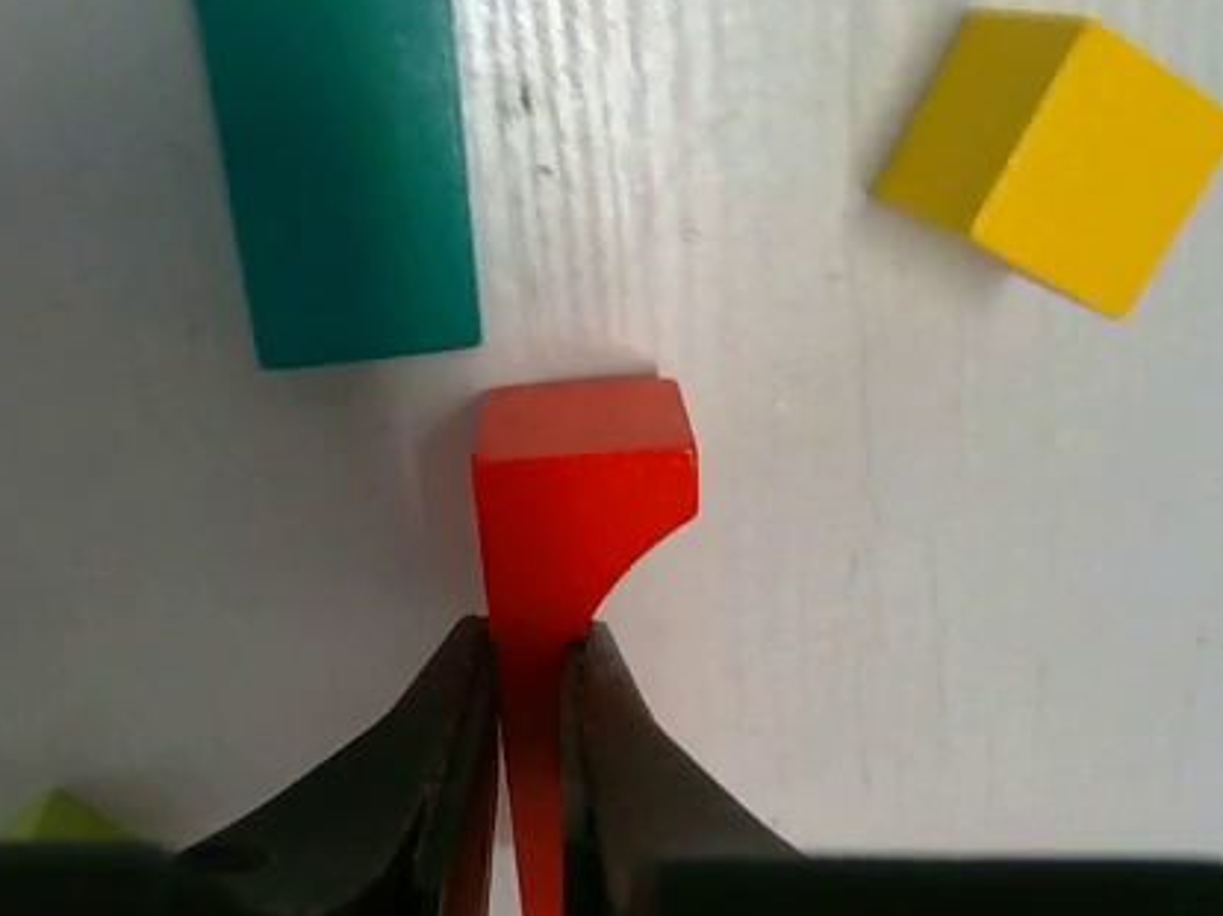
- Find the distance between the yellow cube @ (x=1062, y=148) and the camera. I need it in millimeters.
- Approx. 124 mm
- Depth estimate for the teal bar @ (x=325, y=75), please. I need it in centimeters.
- Approx. 11.5 cm
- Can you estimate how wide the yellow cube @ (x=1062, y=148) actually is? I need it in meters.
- Approx. 0.034 m
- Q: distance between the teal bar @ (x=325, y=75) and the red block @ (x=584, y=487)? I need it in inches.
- Approx. 2.0 in
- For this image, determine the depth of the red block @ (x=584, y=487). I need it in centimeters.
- Approx. 12.8 cm
